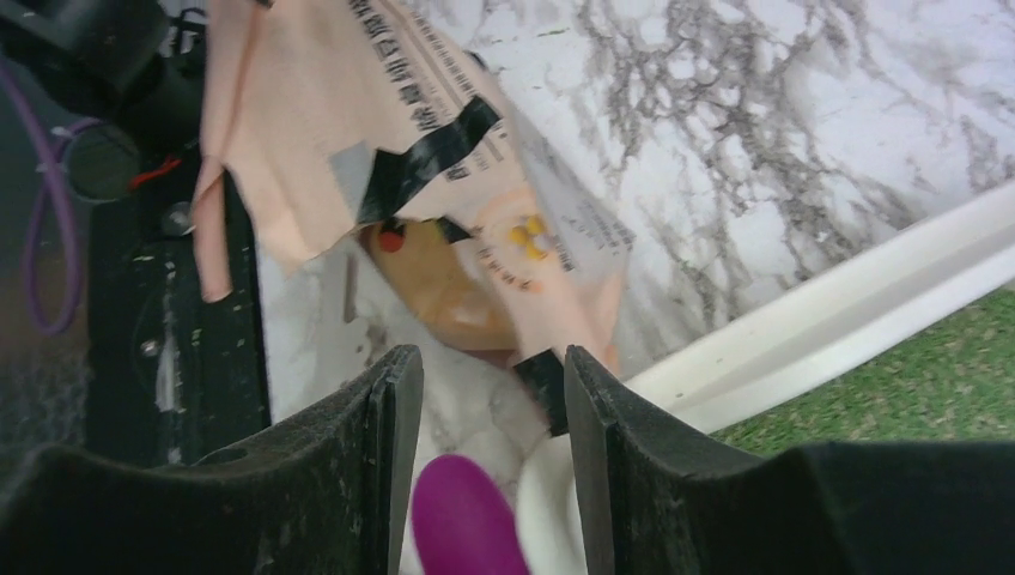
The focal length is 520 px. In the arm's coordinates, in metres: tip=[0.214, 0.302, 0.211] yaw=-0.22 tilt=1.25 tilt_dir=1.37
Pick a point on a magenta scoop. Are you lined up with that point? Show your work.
Magenta scoop: at (463, 518)
Spot straight below the gripper: (523, 434)
Gap right in the image ≈ -0.031 m
Gap up in the image ≈ -0.048 m
Image right, in the arm's axes = (cos(yaw), sin(yaw)) = (cos(-0.22), sin(-0.22)) = (0.976, -0.218)
Image up, in the arm's axes = (-sin(yaw), cos(yaw)) = (0.218, 0.976)
Move = gap right × image right + gap up × image up = -0.031 × (0.976, -0.218) + (-0.048) × (0.218, 0.976) = (-0.041, -0.040) m
Target = tip + move = (0.214, 0.302) + (-0.041, -0.040) = (0.173, 0.262) m
Length of the move = √((-0.041)² + (-0.040)²) = 0.057 m
Lined up (within 0.02 m)? 0.057 ≥ 0.02, so no
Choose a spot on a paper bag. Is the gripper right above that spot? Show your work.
Paper bag: at (360, 128)
Spot straight below the gripper: (523, 434)
Gap right in the image ≈ -0.060 m
Gap up in the image ≈ 0.108 m
Image right, in the arm's axes = (cos(yaw), sin(yaw)) = (cos(-0.22), sin(-0.22)) = (0.976, -0.218)
Image up, in the arm's axes = (-sin(yaw), cos(yaw)) = (0.218, 0.976)
Move = gap right × image right + gap up × image up = -0.060 × (0.976, -0.218) + 0.108 × (0.218, 0.976) = (-0.035, 0.118) m
Target = tip + move = (0.214, 0.302) + (-0.035, 0.118) = (0.179, 0.420) m
Length of the move = √((-0.035)² + 0.118²) = 0.123 m
Lined up (within 0.02 m)? 0.123 ≥ 0.02, so no
